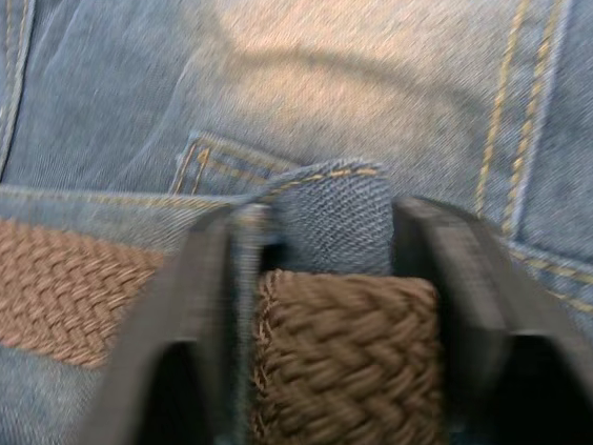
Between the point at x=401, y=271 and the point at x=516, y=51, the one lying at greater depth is the point at x=516, y=51.
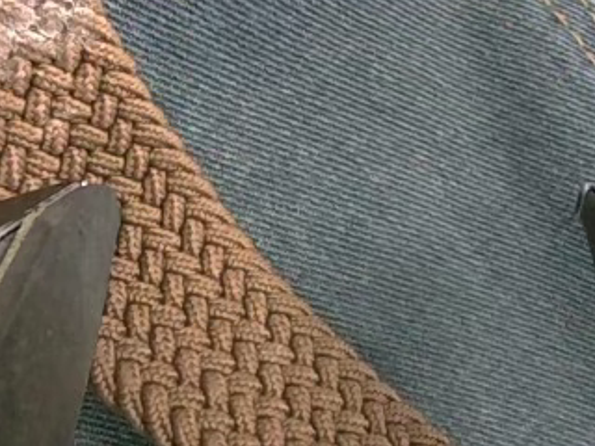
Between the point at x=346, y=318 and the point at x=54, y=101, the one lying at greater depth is the point at x=346, y=318.
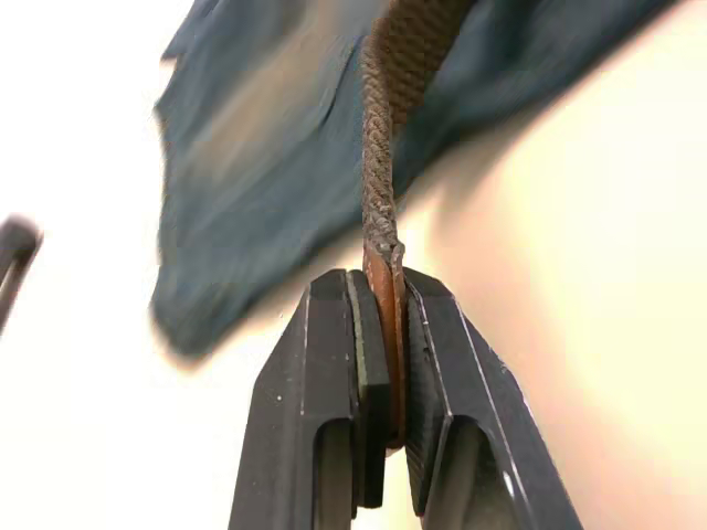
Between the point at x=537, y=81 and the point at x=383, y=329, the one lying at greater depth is the point at x=537, y=81.
